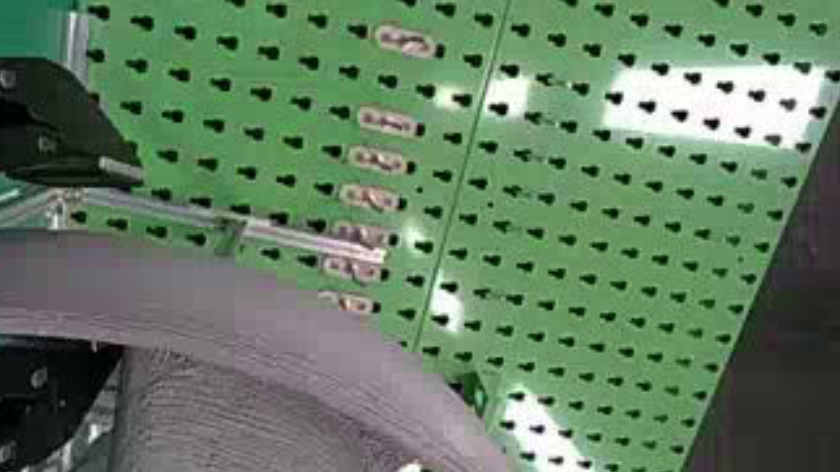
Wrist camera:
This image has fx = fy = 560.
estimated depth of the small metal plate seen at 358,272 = 78 cm.
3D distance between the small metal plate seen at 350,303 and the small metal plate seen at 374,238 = 10 cm.
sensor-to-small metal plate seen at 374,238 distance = 76 cm.
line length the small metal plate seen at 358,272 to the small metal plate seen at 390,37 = 31 cm.
